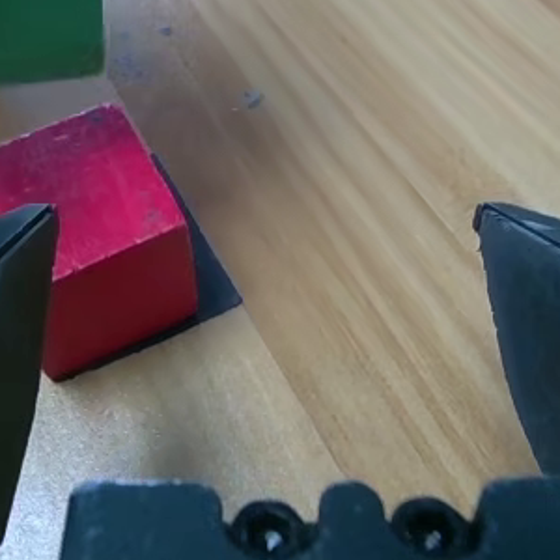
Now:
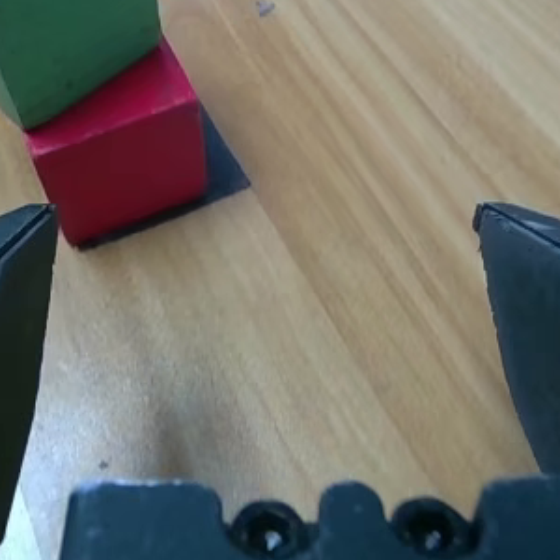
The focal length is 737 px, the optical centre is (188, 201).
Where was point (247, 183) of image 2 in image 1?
[238, 300]
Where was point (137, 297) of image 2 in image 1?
[119, 437]
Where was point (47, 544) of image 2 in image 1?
out of view
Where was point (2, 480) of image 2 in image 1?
on the gripper
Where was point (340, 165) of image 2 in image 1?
[340, 277]
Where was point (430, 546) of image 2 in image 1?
on the gripper
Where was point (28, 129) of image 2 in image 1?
out of view
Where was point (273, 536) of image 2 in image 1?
on the gripper
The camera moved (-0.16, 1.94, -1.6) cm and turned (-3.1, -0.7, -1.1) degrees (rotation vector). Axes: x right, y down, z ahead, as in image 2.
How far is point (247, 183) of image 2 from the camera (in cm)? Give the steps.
Same point in image 1: (238, 300)
Lens distortion: small
Corrected for the turn = (238, 300) rotated by (3.1, 0.7, 1.1) degrees = (245, 261)
Parallax in y = 261 − 183 = 78 px
Pixels from centre = 261 − 201 = 60 px
Depth = (focal length × move down − pixels from centre × move ahead) ÷ parallax = (737 × 1.94 − 60 × (-1.6)) ÷ 78 = (1429.78 − (-96)) ÷ 78 = 1525.78 ÷ 78 = 19.6 cm
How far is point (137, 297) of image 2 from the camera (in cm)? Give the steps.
Same point in image 1: (119, 437)
Lens distortion: small
Corrected for the turn = (119, 437) rotated by (3.1, 0.7, 1.1) degrees = (125, 392)
Parallax in y = 392 − 297 = 95 px
Pixels from centre = 392 − 201 = 191 px
Depth = (focal length × move down − pixels from centre × move ahead) ÷ parallax = (737 × 1.94 − 191 × (-1.6)) ÷ 95 = (1429.78 − (-305.6)) ÷ 95 = 1735.38 ÷ 95 = 18.3 cm
